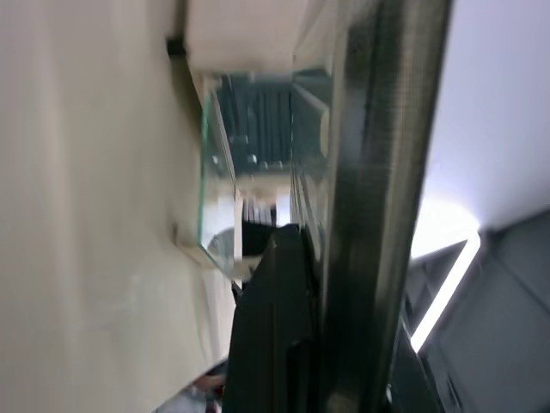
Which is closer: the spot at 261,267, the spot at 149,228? spot at 261,267
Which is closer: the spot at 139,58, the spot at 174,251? spot at 139,58
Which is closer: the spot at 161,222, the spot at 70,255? spot at 70,255
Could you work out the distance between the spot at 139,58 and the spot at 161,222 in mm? 112
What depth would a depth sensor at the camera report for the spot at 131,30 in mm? 195
